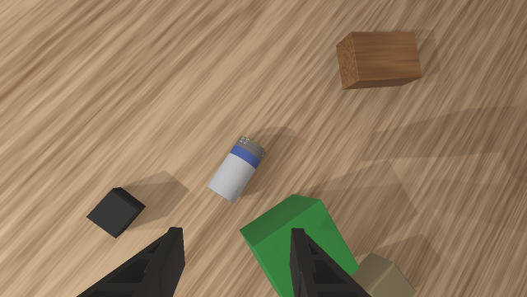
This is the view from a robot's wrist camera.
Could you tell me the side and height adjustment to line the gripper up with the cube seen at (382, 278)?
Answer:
right: 11.2 centimetres, down: 8.7 centimetres
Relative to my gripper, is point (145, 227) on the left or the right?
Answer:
left
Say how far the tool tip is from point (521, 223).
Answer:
36.6 centimetres
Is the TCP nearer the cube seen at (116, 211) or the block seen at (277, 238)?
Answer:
the block
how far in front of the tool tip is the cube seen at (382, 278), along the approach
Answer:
7.7 centimetres
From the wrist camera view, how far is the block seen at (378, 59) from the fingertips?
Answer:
21.5 centimetres
